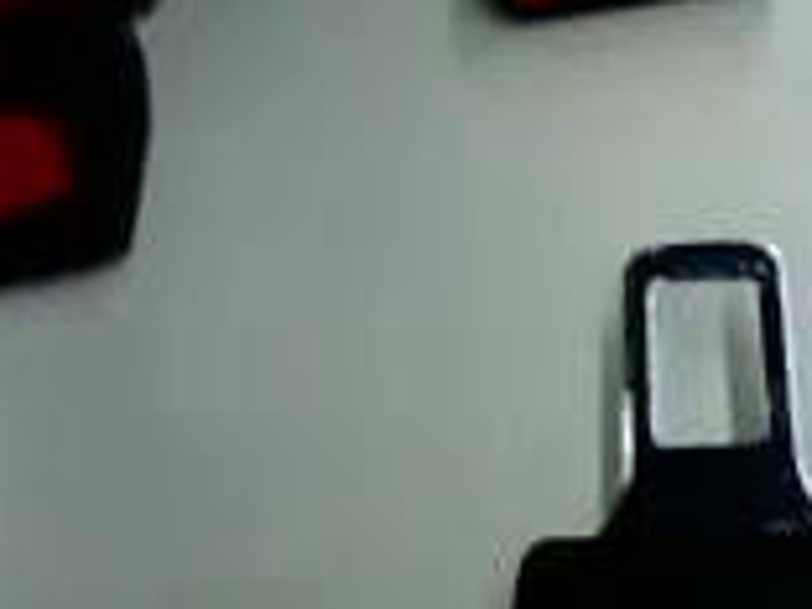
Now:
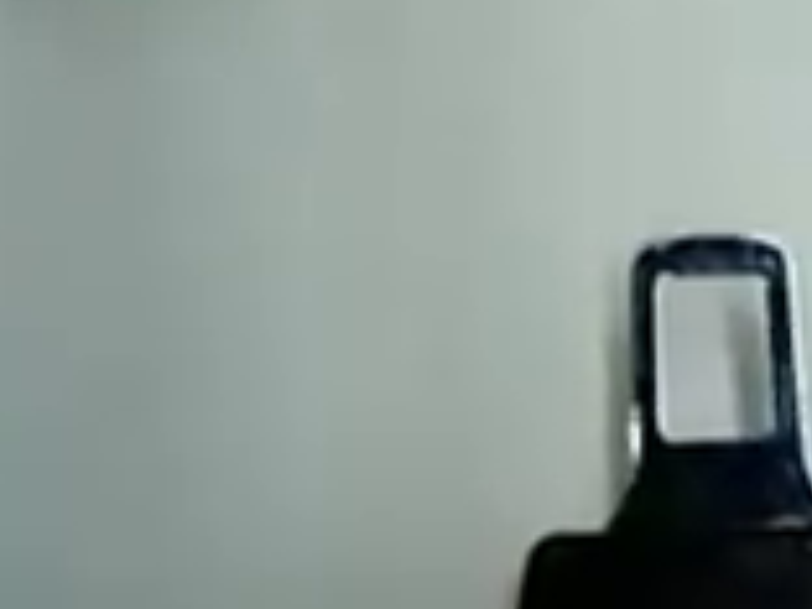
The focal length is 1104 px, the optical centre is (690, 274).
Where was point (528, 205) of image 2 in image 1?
out of view
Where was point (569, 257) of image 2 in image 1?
out of view
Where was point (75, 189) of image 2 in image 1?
out of view
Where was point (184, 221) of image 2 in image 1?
out of view
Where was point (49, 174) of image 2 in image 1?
out of view
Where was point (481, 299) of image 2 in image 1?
out of view
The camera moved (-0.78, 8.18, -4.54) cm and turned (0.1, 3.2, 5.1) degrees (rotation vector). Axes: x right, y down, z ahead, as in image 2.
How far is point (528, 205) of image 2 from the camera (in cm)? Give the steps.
Same point in image 1: out of view, so can't triangulate
Estimated depth ≈ 16.9 cm
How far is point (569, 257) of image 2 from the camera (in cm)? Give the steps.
Same point in image 1: out of view, so can't triangulate
Estimated depth ≈ 16.4 cm
